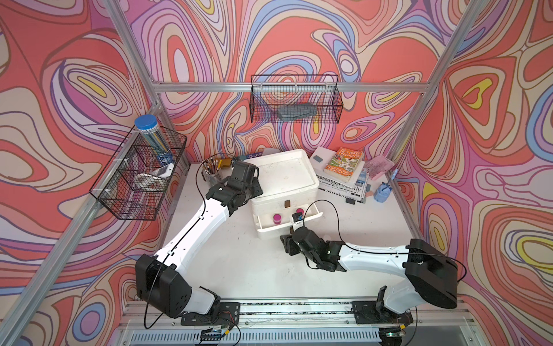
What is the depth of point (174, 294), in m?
0.402
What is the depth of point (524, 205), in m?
0.574
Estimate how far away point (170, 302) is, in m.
0.406
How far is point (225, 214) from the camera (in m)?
0.529
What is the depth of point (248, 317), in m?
0.747
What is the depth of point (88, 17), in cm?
61.8
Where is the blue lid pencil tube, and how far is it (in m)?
(147, 125), 0.700 m
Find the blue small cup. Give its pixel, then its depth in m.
(382, 191), 1.002 m
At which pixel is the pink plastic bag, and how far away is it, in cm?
(375, 166), 119.3 cm
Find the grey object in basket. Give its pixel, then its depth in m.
(283, 112), 1.023 m
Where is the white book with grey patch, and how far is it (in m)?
(319, 158), 1.113 m
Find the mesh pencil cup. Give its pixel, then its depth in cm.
(210, 166), 99.7 cm
